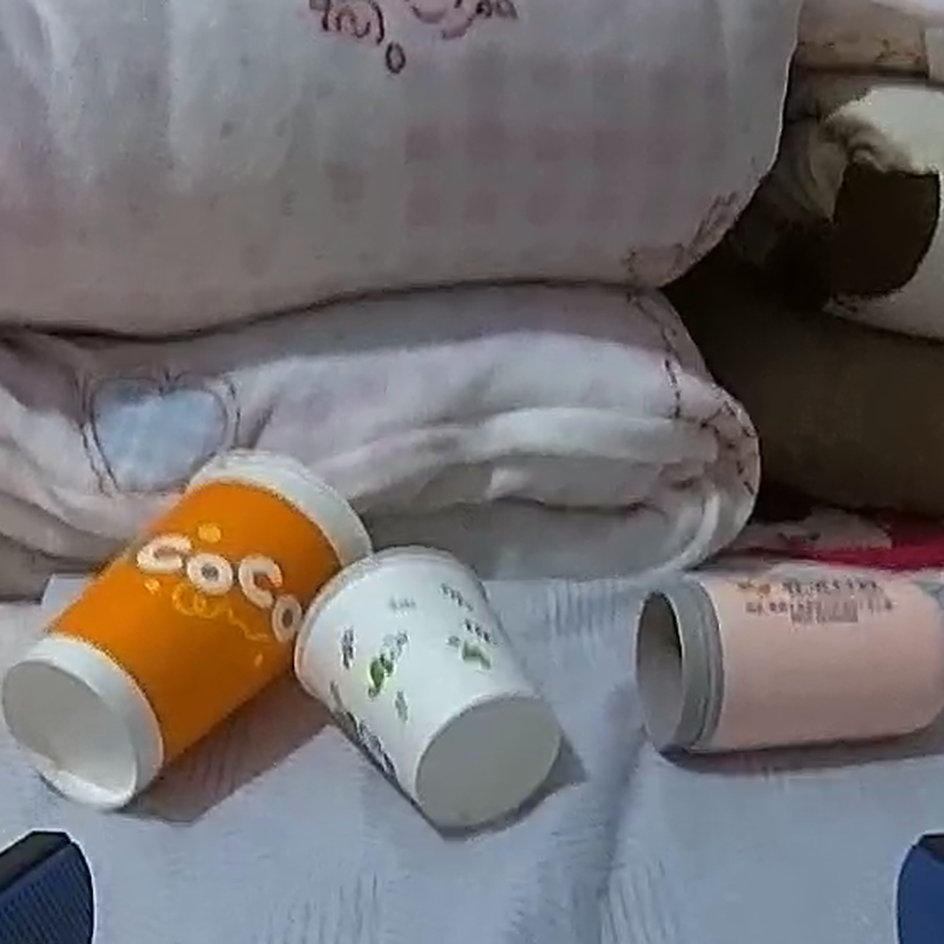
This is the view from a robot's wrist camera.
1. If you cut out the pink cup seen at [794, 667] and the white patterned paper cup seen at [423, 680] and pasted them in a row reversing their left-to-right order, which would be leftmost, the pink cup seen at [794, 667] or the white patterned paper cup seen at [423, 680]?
The pink cup.
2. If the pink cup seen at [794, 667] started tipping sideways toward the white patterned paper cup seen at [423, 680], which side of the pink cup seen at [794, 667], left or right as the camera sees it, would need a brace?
Left.
